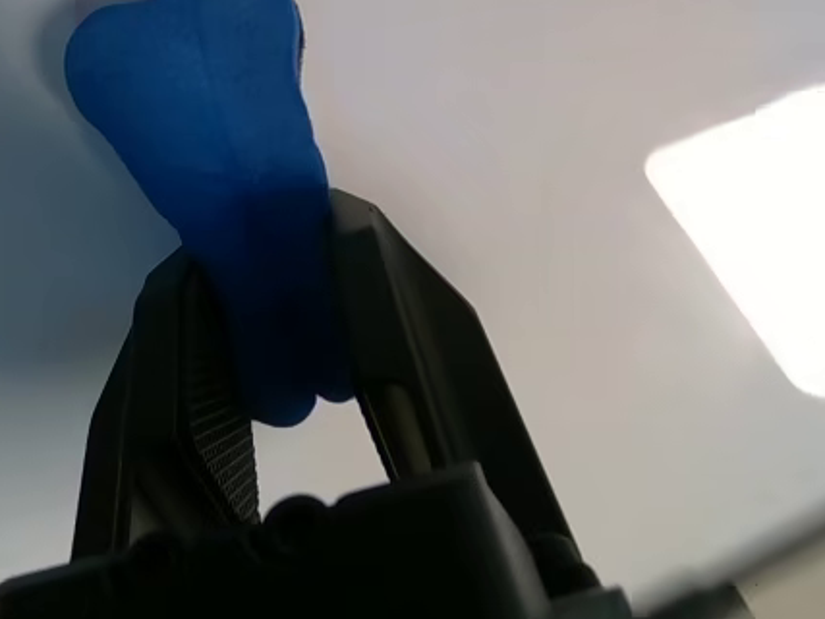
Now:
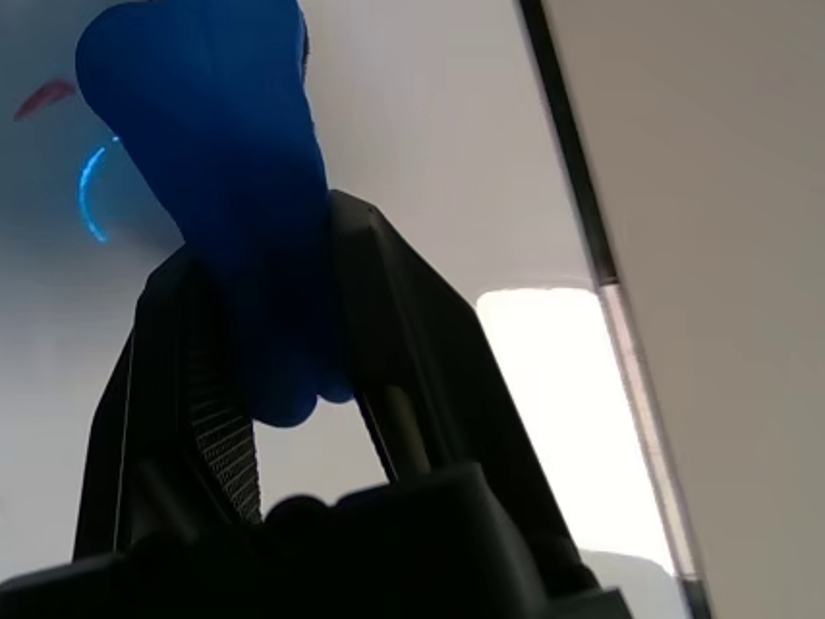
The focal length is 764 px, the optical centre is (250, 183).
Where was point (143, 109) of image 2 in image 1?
moved
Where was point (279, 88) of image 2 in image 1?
moved
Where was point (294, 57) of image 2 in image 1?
moved
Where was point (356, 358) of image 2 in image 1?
on the gripper
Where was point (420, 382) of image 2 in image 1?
on the gripper
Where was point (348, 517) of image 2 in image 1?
on the gripper
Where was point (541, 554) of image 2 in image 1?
on the gripper
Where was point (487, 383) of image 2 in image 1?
on the gripper
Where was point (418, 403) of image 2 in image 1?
on the gripper
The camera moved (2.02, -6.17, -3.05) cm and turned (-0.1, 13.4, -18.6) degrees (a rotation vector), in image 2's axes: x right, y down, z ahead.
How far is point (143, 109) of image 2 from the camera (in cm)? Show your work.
Match in image 1: it moved, so can't triangulate
Depth ~ 12.0 cm
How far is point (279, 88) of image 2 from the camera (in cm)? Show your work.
Match in image 1: it moved, so can't triangulate
Depth ~ 12.2 cm
